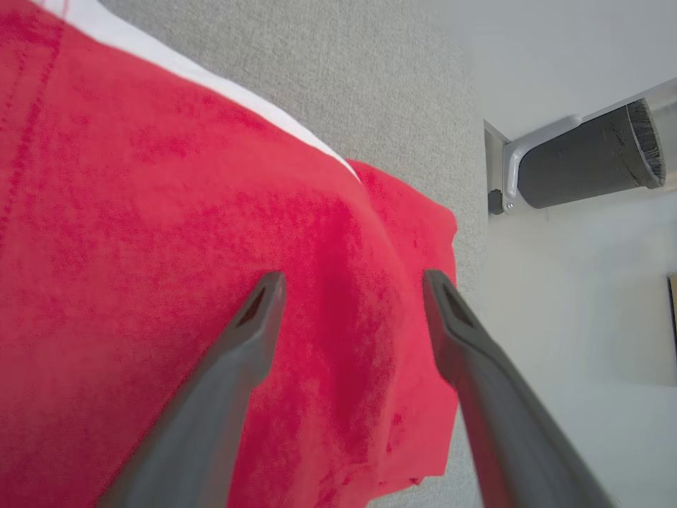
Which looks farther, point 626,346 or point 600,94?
point 626,346

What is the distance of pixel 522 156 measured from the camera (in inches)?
35.73

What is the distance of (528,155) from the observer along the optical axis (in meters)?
0.98

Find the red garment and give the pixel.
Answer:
(99, 246)

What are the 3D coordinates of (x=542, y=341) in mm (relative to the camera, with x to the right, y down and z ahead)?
(594, 254, 1008)

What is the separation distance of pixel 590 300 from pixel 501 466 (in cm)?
148.8

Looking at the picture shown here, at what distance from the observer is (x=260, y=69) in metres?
0.18

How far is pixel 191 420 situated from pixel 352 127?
18.4cm

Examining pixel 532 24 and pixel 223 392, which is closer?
pixel 223 392

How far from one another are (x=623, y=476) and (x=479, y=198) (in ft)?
4.92

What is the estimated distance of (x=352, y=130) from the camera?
20.8cm

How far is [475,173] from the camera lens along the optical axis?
29.4 centimetres

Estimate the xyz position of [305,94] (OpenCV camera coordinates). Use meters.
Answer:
(-0.018, -0.088, 0.191)

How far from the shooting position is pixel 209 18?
163 millimetres

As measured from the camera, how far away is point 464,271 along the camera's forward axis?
0.26 m

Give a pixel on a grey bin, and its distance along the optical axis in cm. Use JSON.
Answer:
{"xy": [586, 166], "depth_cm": 87.3}

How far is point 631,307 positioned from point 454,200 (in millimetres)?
1687

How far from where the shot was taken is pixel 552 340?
1.05m

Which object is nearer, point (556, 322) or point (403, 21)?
point (403, 21)
